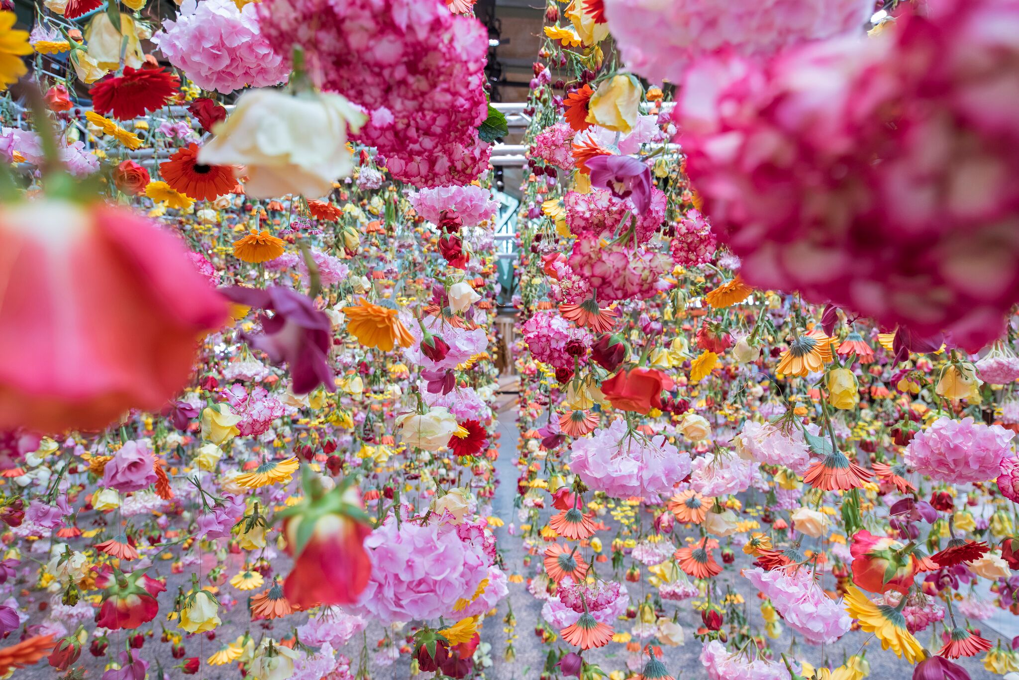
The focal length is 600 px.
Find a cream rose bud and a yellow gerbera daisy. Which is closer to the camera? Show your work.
Cream rose bud: at (286, 142), depth ≈ 26.9 cm
Yellow gerbera daisy: at (883, 625), depth ≈ 63.4 cm
Compare the depths: 26.9 < 63.4
Answer: cream rose bud
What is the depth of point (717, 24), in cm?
28.3
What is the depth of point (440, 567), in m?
0.517
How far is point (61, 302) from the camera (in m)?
0.210
